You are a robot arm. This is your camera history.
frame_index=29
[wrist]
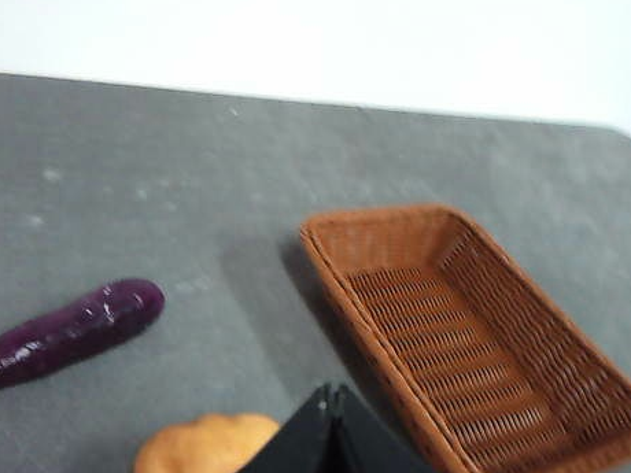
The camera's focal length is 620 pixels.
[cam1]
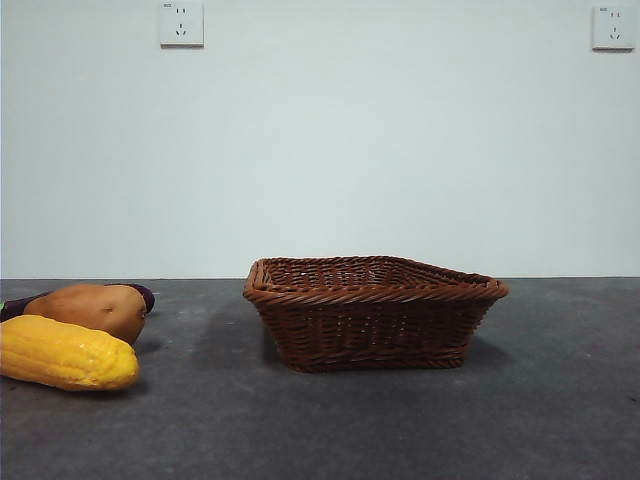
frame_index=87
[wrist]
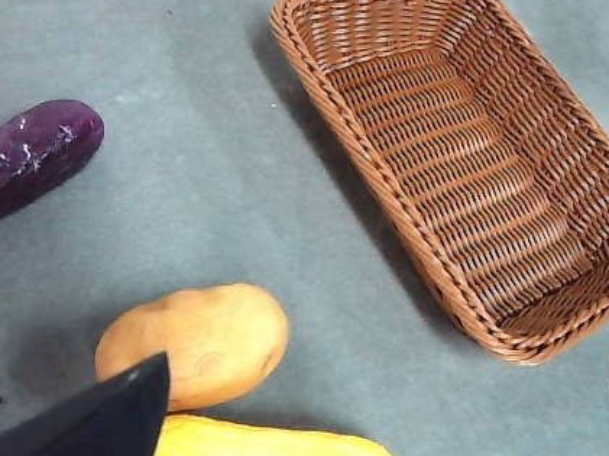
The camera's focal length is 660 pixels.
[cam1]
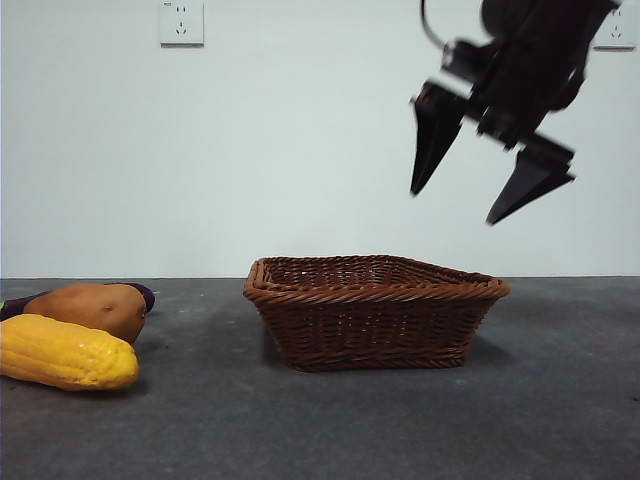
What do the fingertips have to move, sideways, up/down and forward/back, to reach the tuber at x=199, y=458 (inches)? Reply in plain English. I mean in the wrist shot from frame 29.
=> To get to the tuber at x=199, y=458: 2.9 inches left, 5.7 inches down and 7.0 inches forward.
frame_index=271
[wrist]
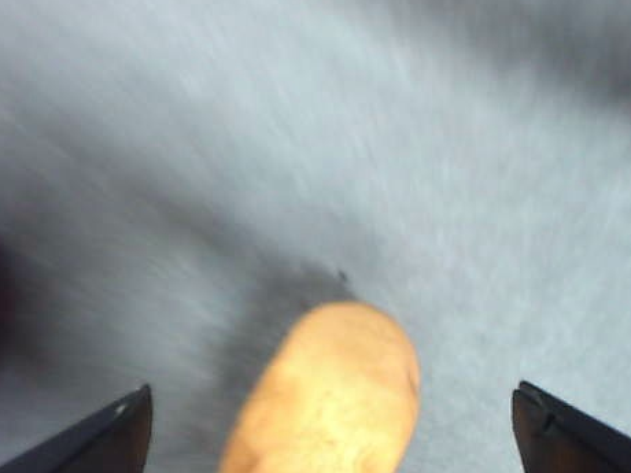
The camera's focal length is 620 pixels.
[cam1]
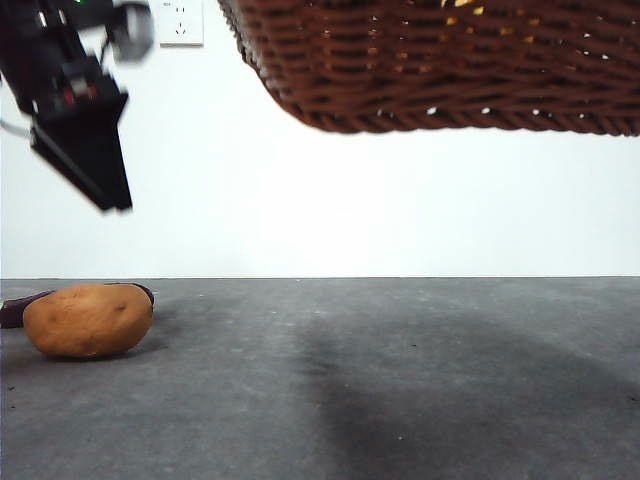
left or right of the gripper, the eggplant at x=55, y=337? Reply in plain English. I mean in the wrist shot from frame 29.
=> Left, no doubt.
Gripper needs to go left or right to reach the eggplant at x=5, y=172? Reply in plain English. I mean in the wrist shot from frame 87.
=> Pretty sure it's left.
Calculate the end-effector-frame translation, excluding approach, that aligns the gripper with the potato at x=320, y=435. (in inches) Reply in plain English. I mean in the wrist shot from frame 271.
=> Adjust 0.2 inches left and 1.7 inches down.
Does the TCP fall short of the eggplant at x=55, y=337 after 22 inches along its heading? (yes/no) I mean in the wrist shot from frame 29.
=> No
